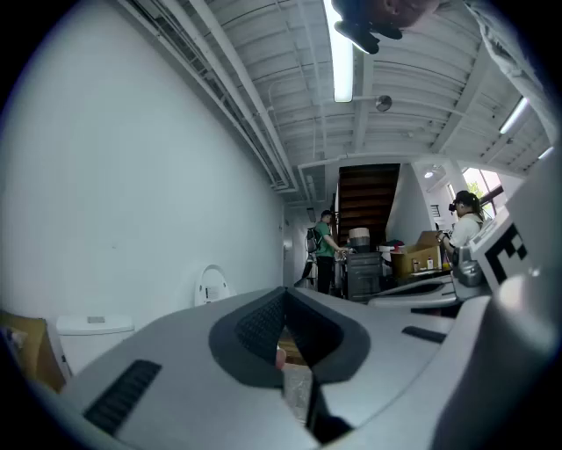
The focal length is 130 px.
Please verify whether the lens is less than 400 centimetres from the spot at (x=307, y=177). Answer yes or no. yes
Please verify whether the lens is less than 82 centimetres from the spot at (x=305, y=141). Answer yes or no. no
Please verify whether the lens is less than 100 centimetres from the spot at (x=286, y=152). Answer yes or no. no
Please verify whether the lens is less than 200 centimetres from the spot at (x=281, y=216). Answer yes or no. no
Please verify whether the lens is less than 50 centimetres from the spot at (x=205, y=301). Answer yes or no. no
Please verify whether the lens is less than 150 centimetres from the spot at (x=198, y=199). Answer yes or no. yes
